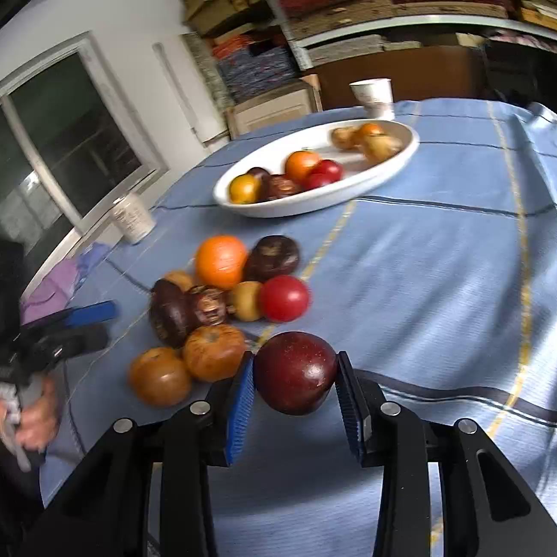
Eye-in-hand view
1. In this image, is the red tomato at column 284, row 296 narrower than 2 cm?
No.
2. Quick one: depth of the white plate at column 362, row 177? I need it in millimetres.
198 mm from the camera.
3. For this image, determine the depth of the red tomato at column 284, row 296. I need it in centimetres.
Depth: 16.2 cm.
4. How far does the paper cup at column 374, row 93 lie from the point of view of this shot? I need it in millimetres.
366 mm, roughly.
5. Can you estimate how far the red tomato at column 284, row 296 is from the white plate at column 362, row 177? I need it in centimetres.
It comes to 12.1 cm.
